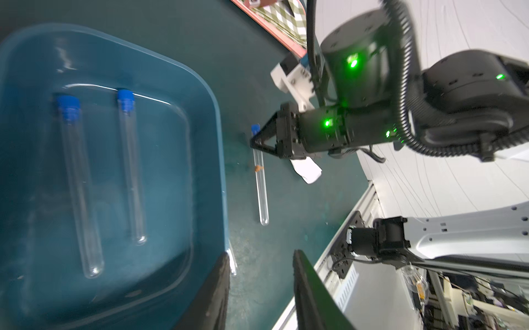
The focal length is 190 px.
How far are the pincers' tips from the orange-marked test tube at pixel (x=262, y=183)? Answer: 9.3 in
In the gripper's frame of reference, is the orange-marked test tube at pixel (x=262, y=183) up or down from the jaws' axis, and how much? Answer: 3.8 in down
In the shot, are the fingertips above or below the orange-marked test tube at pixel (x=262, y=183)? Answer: below
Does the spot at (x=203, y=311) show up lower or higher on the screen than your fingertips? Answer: lower
